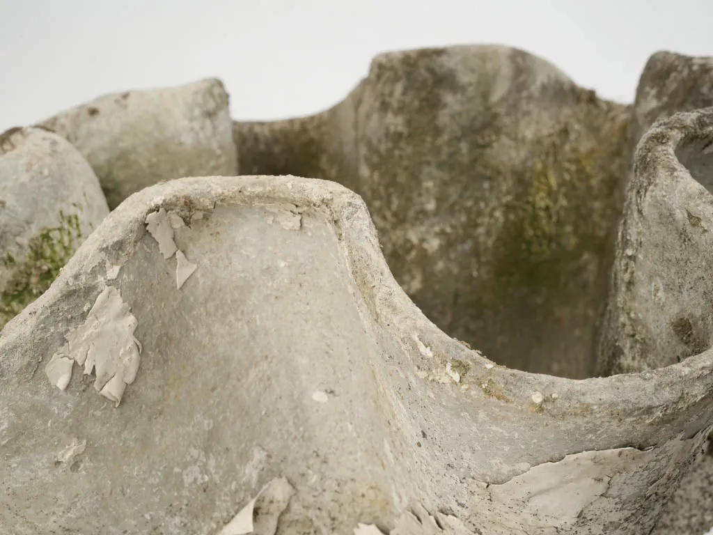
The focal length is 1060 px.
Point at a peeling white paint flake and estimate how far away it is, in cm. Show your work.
Pixel: (102, 347)
Opposite edges: (63, 389), (120, 295)
Apparent size = sqrt((120 - 63)**2 + (389 - 295)**2) = 110 px
Actual size ~ 4.2 cm
Distance = focal length * actual size / apparent size = 1060 * 4.2 / 110 = 40.5 cm
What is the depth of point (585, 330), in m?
0.574
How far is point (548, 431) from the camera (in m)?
0.358
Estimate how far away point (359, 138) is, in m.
0.578
